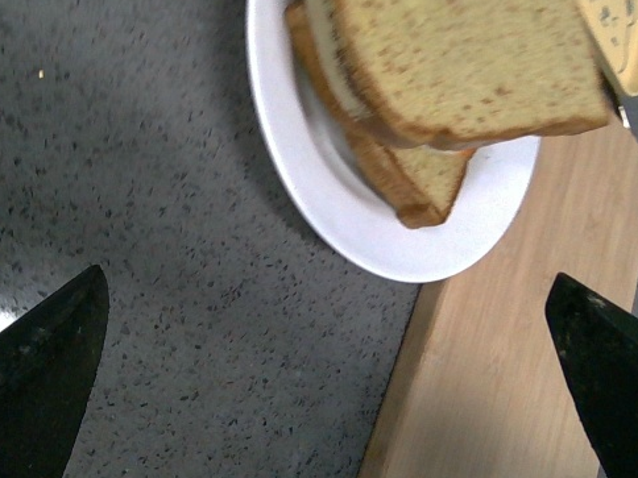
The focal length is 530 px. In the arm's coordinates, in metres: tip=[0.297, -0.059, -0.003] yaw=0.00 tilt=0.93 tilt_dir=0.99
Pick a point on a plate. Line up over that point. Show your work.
Plate: at (309, 179)
Where the gripper would land: (126, 291)
Error right in the picture ~ 0.054 m
Error up in the picture ~ 0.043 m
Picture right, in the arm's axes = (cos(yaw), sin(yaw)) = (cos(0.00), sin(0.00)) = (1.000, 0.000)
Picture up, in the arm's axes = (-sin(yaw), cos(yaw)) = (0.000, 1.000)
Move = error right * picture right + error up * picture up = 0.054 * (1.000, 0.000) + 0.043 * (0.000, 1.000) = (0.054, 0.043) m
Goal = tip + move = (0.297, -0.059) + (0.054, 0.043) = (0.351, -0.016) m
Distance to move = sqrt(0.054**2 + 0.043**2) = 0.069 m
Lined up to begin with (within 0.02 m)? 0.069 >= 0.02, so no
